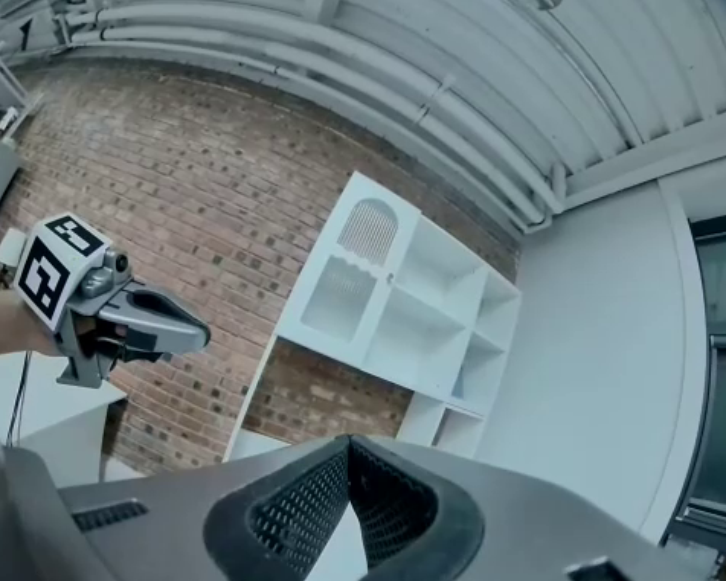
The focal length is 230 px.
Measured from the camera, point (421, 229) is 983 millimeters away.
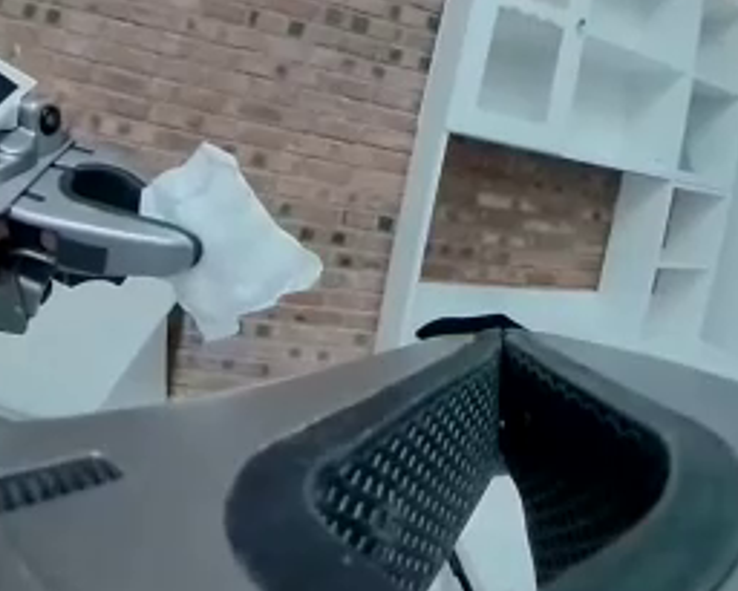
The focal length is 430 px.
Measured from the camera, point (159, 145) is 1111 millimeters away.
